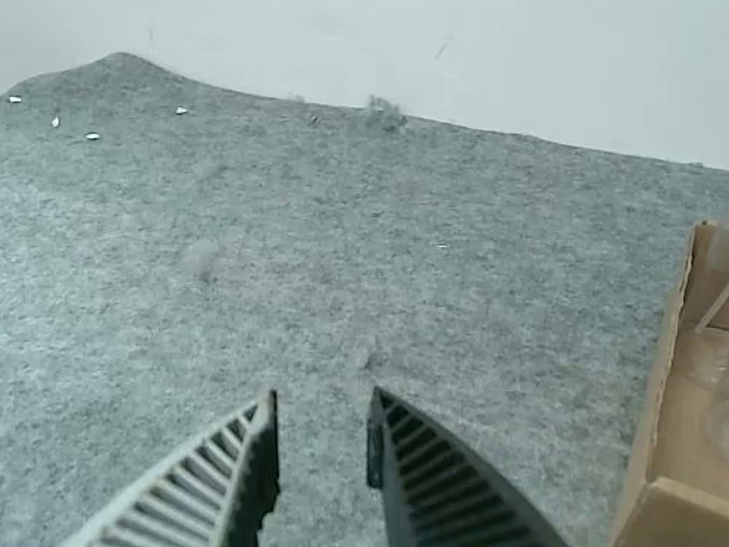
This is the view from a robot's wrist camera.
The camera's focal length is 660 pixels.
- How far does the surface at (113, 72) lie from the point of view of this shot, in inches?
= 22.5
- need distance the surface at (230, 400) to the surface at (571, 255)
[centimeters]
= 22.0
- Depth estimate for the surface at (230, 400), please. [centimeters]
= 31.8
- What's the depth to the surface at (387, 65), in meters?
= 0.559
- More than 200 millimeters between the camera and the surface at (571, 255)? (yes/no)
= Yes
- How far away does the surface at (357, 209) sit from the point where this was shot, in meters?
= 0.432
